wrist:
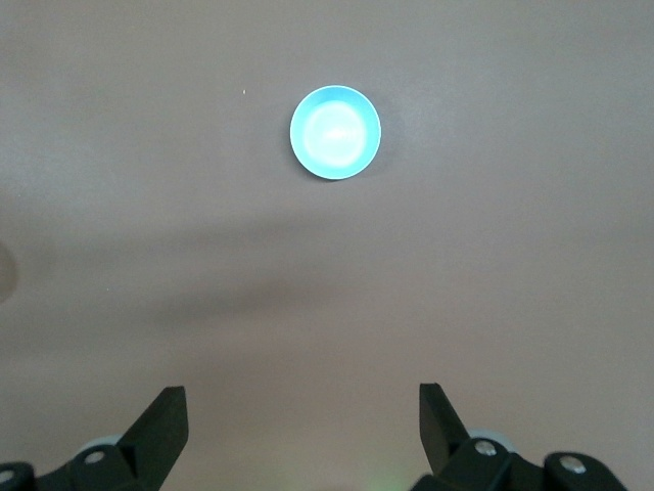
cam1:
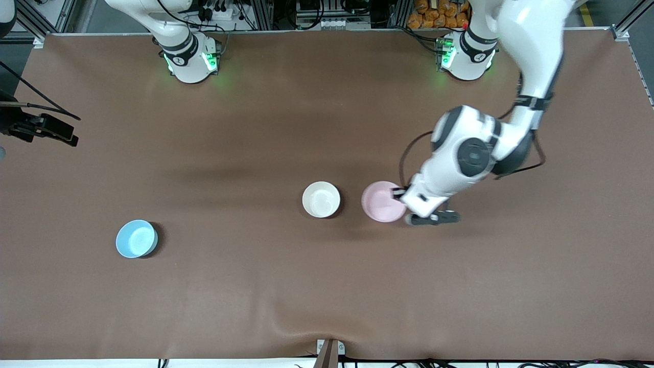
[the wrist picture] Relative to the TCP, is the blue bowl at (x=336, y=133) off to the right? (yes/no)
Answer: Yes.
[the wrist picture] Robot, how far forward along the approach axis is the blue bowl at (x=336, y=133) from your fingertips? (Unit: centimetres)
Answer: 41.0 cm.
